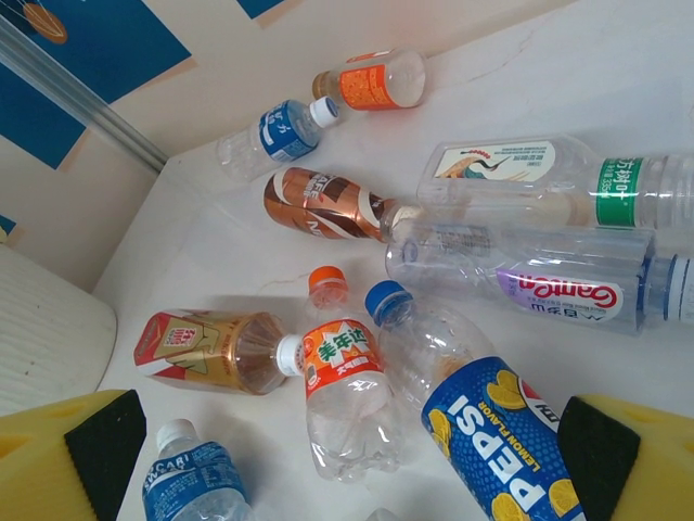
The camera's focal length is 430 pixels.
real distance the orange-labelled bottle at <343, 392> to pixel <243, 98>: 0.53 m
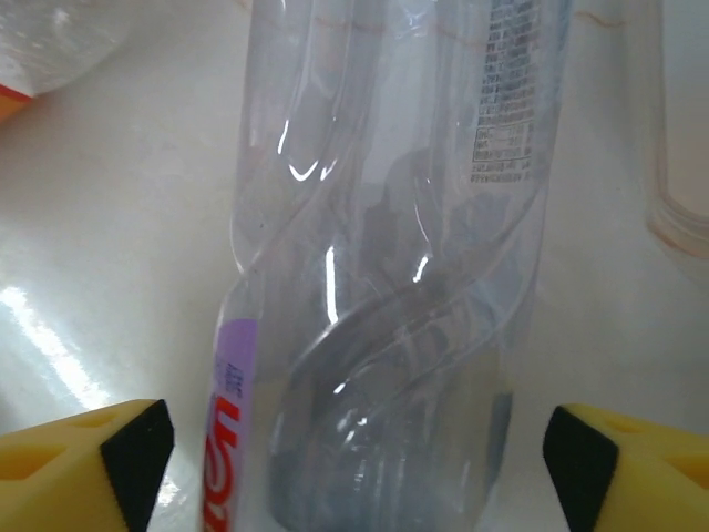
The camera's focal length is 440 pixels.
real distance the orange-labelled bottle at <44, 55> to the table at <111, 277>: 0.05 m
